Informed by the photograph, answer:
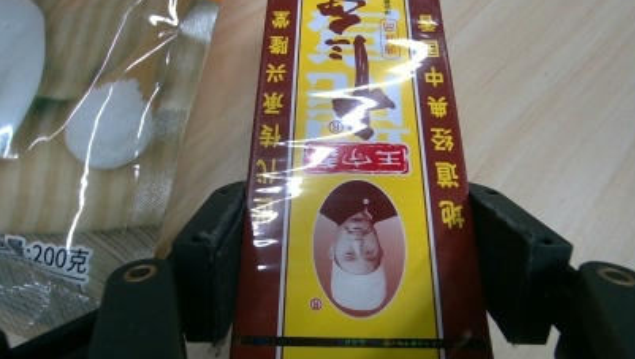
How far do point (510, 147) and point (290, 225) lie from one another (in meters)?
0.102

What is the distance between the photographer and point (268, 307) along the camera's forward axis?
7.1 centimetres

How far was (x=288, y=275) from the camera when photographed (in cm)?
7.4

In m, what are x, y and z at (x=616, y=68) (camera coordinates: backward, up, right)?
(-0.148, 0.049, 0.131)

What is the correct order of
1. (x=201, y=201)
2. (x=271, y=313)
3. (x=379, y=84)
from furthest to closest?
(x=201, y=201) → (x=379, y=84) → (x=271, y=313)

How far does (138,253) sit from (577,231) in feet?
0.492

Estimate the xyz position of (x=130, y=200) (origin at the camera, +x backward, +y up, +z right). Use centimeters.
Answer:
(-10.7, -0.6, -5.8)

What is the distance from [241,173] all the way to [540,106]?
12.4cm

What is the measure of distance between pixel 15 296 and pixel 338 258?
0.096 metres

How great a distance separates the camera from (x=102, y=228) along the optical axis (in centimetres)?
10.3

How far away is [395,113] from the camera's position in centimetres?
8.8

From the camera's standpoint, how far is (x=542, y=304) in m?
0.064

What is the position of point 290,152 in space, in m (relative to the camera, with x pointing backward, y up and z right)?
(-0.084, 0.007, -0.007)

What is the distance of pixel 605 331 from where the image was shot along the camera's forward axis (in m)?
0.048

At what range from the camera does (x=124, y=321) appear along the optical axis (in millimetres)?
51

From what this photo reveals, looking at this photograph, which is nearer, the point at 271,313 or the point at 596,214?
the point at 271,313

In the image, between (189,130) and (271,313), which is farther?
(189,130)

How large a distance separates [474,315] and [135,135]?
0.346 ft

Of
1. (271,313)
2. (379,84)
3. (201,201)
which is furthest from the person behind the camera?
(201,201)

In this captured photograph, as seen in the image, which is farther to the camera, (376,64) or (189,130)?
(189,130)

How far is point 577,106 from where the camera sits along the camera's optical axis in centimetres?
14.1

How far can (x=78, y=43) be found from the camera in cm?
10.9

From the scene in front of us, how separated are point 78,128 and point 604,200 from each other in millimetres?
181
